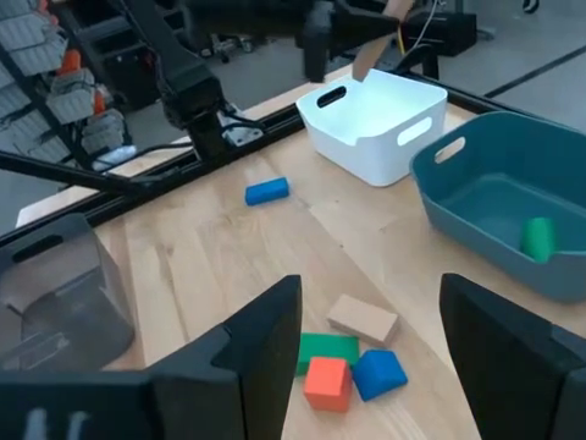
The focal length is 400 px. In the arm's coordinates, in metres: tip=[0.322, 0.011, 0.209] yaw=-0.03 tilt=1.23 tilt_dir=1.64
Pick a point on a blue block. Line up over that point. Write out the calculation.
Blue block: at (380, 374)
Where the gripper would land: below the image
Gap right in the image ≈ -0.031 m
Gap up in the image ≈ 0.084 m
Image right, in the arm's axes = (cos(yaw), sin(yaw)) = (cos(-0.03), sin(-0.03)) = (1.000, -0.030)
Image up, in the arm's axes = (-sin(yaw), cos(yaw)) = (0.030, 1.000)
Move = gap right * image right + gap up * image up = -0.031 * (1.000, -0.030) + 0.084 * (0.030, 1.000) = (-0.028, 0.085) m
Target = tip + move = (0.322, 0.011) + (-0.028, 0.085) = (0.294, 0.096) m
Distance to move = sqrt((-0.028)^2 + 0.085^2) = 0.089 m
Lined up to begin with (within 0.02 m)? 0.089 >= 0.02, so no
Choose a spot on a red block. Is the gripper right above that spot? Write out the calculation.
Red block: at (327, 378)
Where the gripper would land: below the image
Gap right in the image ≈ -0.069 m
Gap up in the image ≈ 0.081 m
Image right, in the arm's axes = (cos(yaw), sin(yaw)) = (cos(-0.03), sin(-0.03)) = (1.000, -0.030)
Image up, in the arm's axes = (-sin(yaw), cos(yaw)) = (0.030, 1.000)
Move = gap right * image right + gap up * image up = -0.069 * (1.000, -0.030) + 0.081 * (0.030, 1.000) = (-0.067, 0.083) m
Target = tip + move = (0.322, 0.011) + (-0.067, 0.083) = (0.255, 0.094) m
Distance to move = sqrt((-0.067)^2 + 0.083^2) = 0.107 m
Lined up (within 0.02 m)? 0.107 >= 0.02, so no
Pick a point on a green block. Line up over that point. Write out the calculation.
Green block: at (327, 346)
Where the gripper would land: below the image
Gap right in the image ≈ -0.075 m
Gap up in the image ≈ 0.119 m
Image right, in the arm's axes = (cos(yaw), sin(yaw)) = (cos(-0.03), sin(-0.03)) = (1.000, -0.030)
Image up, in the arm's axes = (-sin(yaw), cos(yaw)) = (0.030, 1.000)
Move = gap right * image right + gap up * image up = -0.075 * (1.000, -0.030) + 0.119 * (0.030, 1.000) = (-0.071, 0.121) m
Target = tip + move = (0.322, 0.011) + (-0.071, 0.121) = (0.251, 0.132) m
Distance to move = sqrt((-0.071)^2 + 0.121^2) = 0.140 m
Lined up to begin with (within 0.02 m)? 0.140 >= 0.02, so no
